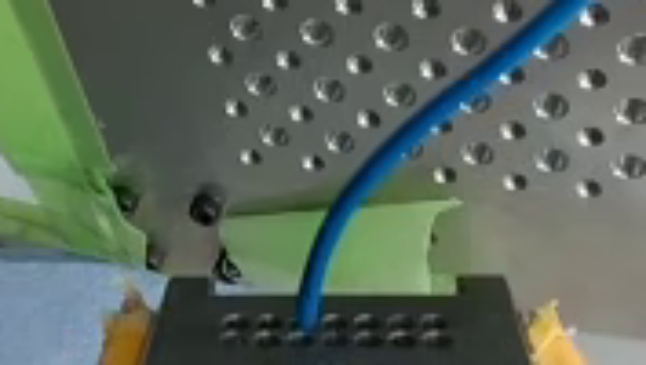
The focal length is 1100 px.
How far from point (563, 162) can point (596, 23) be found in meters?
0.052

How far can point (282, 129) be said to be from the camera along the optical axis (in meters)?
0.326

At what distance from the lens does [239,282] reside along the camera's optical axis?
38.6 cm

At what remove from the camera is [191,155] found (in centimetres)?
34.8

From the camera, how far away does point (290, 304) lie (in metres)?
0.120

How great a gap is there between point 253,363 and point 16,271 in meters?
0.333

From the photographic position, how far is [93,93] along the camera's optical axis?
33.9cm

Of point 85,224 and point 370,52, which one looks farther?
point 85,224

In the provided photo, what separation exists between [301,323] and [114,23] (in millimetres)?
213

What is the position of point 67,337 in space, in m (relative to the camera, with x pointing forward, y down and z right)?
(0.445, 0.063, -0.104)

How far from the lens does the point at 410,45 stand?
288 millimetres

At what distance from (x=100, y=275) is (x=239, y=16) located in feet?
0.511

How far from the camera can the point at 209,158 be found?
1.136ft

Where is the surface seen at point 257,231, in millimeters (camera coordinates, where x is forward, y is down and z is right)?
(361, 16, -22)

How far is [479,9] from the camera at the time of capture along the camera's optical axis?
10.77 inches

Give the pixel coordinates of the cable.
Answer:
[556,20]

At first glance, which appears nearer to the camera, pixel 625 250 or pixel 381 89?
pixel 381 89

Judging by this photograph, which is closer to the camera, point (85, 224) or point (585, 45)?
point (585, 45)
